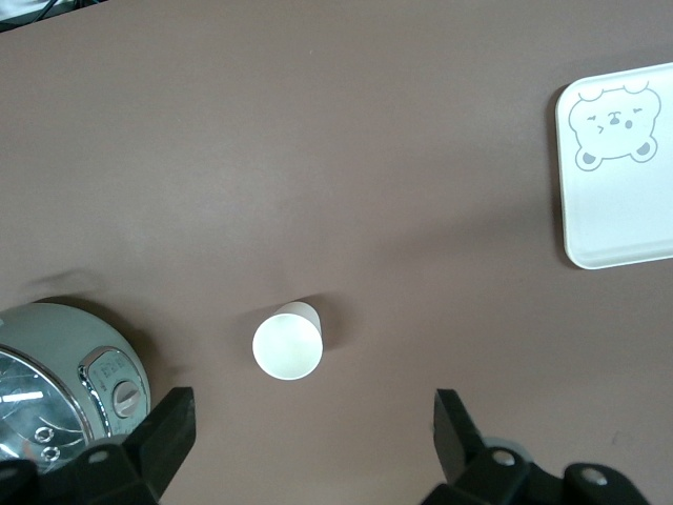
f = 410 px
The spot at x=442, y=180 is how far from the camera? Answer: 0.487m.
Which is more close to camera, the spot at x=639, y=283 or the spot at x=31, y=471? Answer: The spot at x=31, y=471.
Taking depth into account, what's the distance between the spot at x=639, y=283 and the spot at x=31, y=471? Answer: 0.602m.
how far is it the spot at x=343, y=231 to the spot at x=442, y=180 Answer: 0.134m.
